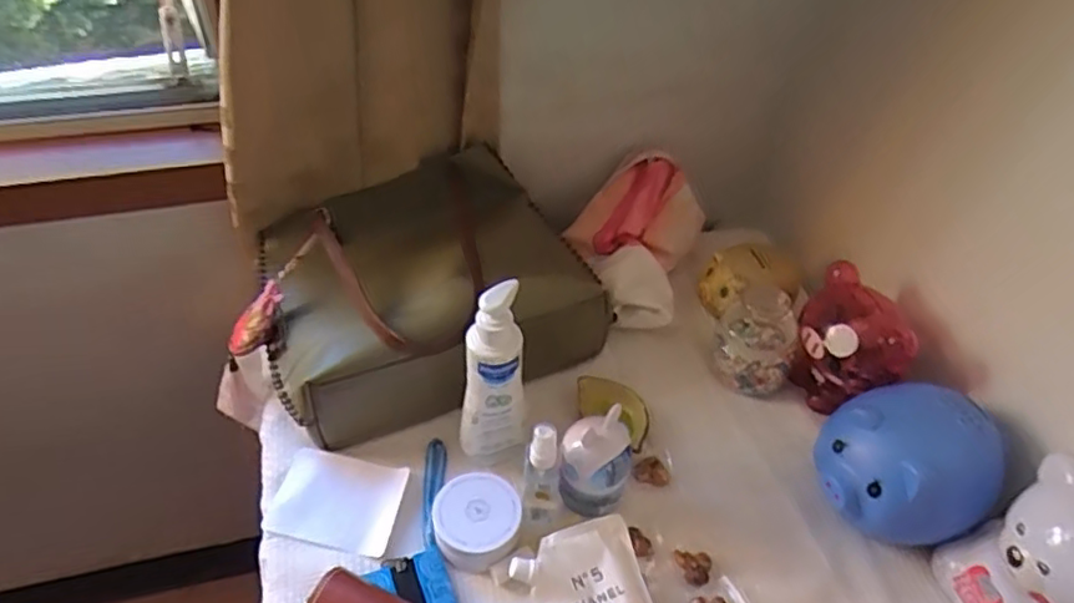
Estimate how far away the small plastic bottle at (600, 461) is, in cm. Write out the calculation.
Edge pixels: (595, 415), (595, 517)
True size ≈ 9.1 cm
Size in pixels = 517 − 415 = 102 px
Focal length ≈ 740 px
Distance = focal length × true size / size in pixels = 740 × 9.1 / 102 = 66.0 cm
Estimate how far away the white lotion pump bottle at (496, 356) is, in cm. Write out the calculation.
Edge pixels: (492, 286), (492, 454)
True size ≈ 14.9 cm
Size in pixels = 454 − 286 = 168 px
Distance = focal length × true size / size in pixels = 740 × 14.9 / 168 = 65.6 cm
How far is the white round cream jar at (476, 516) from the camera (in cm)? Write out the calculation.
Edge pixels: (476, 471), (476, 573)
True size ≈ 9.1 cm
Size in pixels = 573 − 471 = 102 px
Distance = focal length × true size / size in pixels = 740 × 9.1 / 102 = 66.0 cm
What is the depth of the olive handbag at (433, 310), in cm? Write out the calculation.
Edge pixels: (272, 383), (586, 264)
True size ≈ 36.6 cm
Size in pixels = √((586 − 272)² + (383 − 264)²) = 336 px
Distance = focal length × true size / size in pixels = 740 × 36.6 / 336 = 80.6 cm
